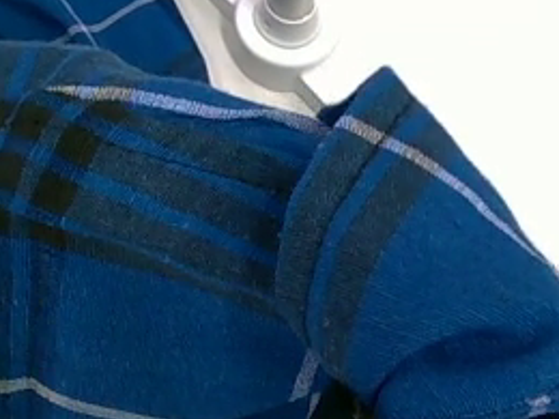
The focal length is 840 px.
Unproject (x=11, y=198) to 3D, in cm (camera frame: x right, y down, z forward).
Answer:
(-4.8, -0.2, 16.2)

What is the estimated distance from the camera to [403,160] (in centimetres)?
11.6

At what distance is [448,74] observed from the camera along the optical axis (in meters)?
0.487

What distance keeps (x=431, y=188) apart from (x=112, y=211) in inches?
2.48

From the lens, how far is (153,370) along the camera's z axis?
150 mm

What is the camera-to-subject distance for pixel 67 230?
0.156 meters

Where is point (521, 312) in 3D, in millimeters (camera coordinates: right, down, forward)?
(31, 13, 106)

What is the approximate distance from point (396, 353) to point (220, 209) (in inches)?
1.95

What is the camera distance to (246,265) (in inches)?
5.52

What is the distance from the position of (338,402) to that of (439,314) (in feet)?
0.066

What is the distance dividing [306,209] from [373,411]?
2.9cm

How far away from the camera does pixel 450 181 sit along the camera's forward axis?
0.114m

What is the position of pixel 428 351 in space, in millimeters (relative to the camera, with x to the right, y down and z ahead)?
(19, 18, 105)

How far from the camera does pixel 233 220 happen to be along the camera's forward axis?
143 millimetres

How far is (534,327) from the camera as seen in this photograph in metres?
0.106

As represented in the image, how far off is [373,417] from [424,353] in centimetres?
1.1

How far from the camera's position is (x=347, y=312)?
0.355 ft
